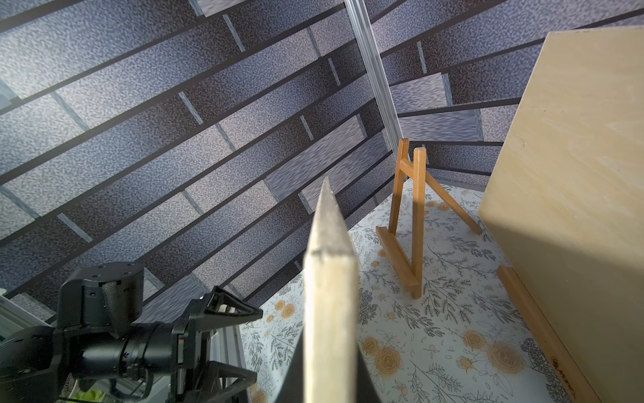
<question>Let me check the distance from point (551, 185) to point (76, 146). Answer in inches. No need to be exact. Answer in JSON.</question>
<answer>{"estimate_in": 32}</answer>
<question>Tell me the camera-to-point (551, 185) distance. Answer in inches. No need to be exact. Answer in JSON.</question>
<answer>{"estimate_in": 12}</answer>
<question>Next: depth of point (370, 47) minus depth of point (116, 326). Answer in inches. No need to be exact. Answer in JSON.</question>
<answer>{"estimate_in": 16}</answer>
